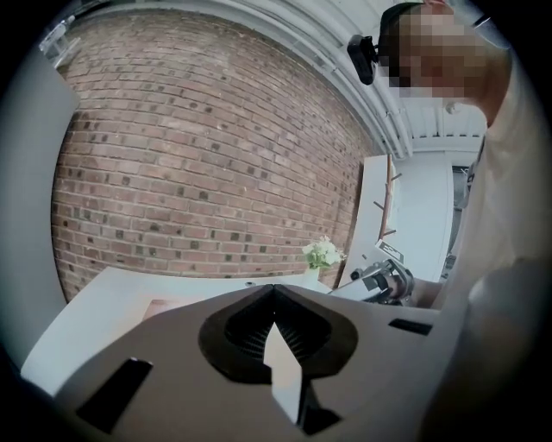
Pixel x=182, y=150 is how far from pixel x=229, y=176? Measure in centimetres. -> Around 24.8 centimetres.
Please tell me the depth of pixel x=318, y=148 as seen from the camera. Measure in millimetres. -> Around 864 millimetres.
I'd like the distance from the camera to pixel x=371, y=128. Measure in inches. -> Around 54.5 inches.
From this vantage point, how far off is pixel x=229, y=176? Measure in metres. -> Around 0.590 metres.
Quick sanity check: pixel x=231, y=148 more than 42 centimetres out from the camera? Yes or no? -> Yes.
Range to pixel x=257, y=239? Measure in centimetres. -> Around 71.6 centimetres.
